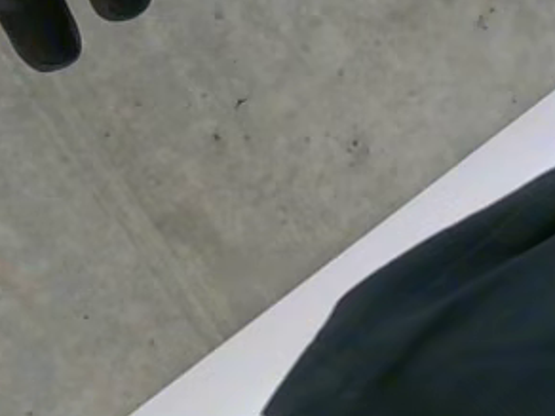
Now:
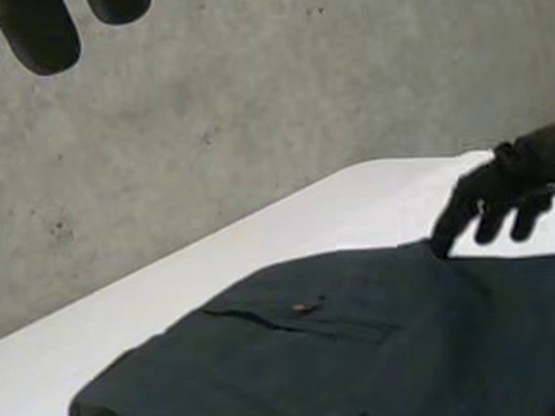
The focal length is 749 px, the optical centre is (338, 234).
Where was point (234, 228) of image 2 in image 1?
[534, 111]
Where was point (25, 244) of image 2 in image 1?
[327, 167]
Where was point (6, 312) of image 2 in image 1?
[324, 238]
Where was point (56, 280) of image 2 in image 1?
[363, 199]
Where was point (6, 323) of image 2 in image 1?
[327, 249]
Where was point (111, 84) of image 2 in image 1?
out of view
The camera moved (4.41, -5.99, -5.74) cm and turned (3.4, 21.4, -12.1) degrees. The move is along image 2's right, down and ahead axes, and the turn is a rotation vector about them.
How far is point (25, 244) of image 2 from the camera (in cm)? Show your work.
Match in image 1: (327, 167)
Lens distortion: small
With the camera's turn undone = (327, 167) rotated by (-3.4, -21.4, 12.1) degrees = (46, 176)
Disparity in y = 176 − 244 = -68 px
Pixels from centre = 176 − 234 = -58 px
Depth = (focal length × move down − pixels from centre × move ahead) ÷ disparity = (749 × (-5.99) − (-58) × (-5.74)) ÷ (-68) = (-4486.51 − 332.92) ÷ (-68) = -4819.43 ÷ (-68) = 70.9 cm
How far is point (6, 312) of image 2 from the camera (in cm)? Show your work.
Match in image 1: (324, 238)
Lens distortion: small
With the camera's turn undone = (324, 238) rotated by (-3.4, -21.4, 12.1) degrees = (24, 250)
Disparity in y = 250 − 312 = -62 px
Pixels from centre = 250 − 234 = 16 px
Depth = (focal length × move down − pixels from centre × move ahead) ÷ disparity = (749 × (-5.99) − 16 × (-5.74)) ÷ (-62) = (-4486.51 − (-91.84)) ÷ (-62) = -4394.67 ÷ (-62) = 70.9 cm
